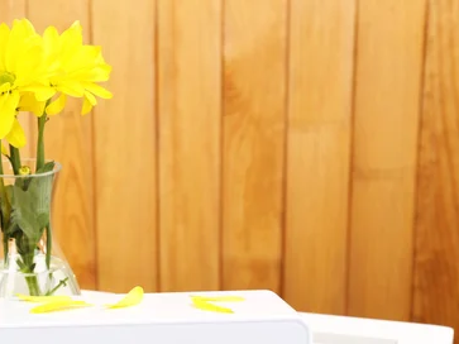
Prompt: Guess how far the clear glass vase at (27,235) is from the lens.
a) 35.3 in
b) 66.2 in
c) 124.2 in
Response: a) 35.3 in

